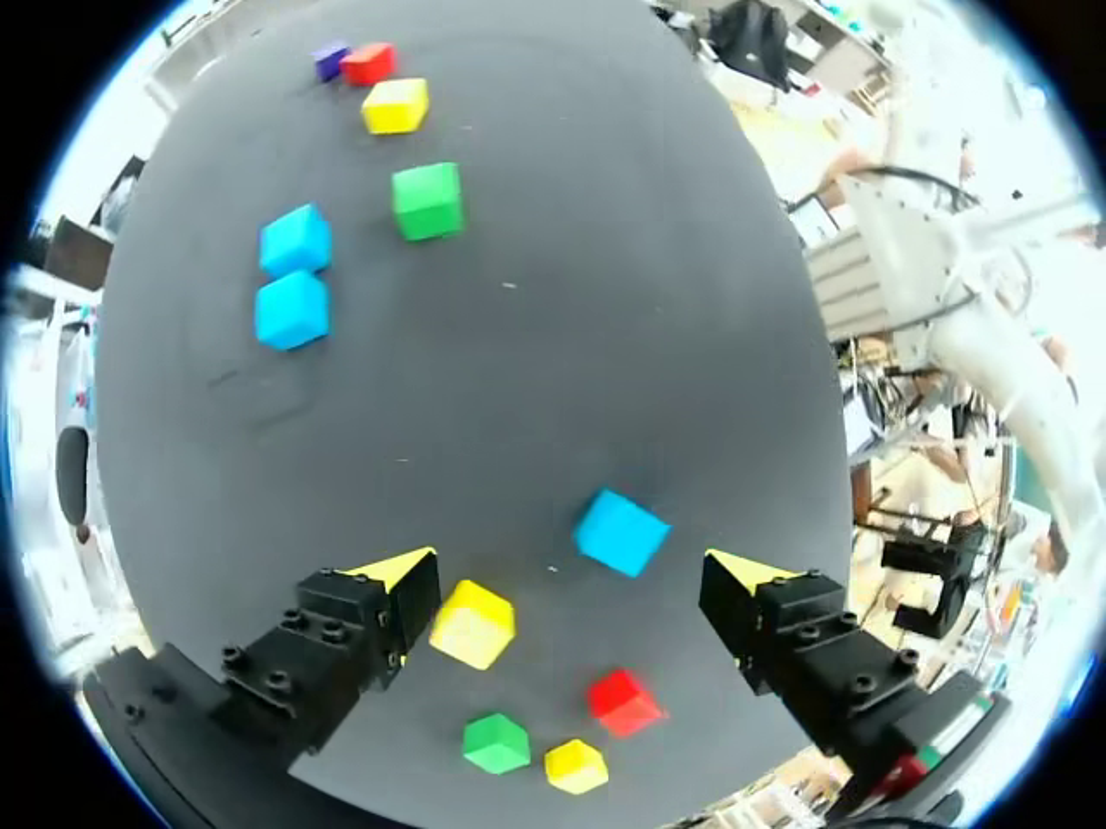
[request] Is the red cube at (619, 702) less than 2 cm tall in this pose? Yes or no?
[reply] no
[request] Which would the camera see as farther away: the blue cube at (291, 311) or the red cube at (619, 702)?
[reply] the red cube
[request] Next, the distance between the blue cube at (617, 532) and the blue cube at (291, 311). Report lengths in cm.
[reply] 19 cm
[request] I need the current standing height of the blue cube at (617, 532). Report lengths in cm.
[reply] 3 cm
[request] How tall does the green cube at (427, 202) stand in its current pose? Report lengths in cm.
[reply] 3 cm
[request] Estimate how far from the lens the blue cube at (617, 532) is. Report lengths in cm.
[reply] 16 cm
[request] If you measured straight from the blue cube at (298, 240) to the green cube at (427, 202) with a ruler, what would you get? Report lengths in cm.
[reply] 7 cm
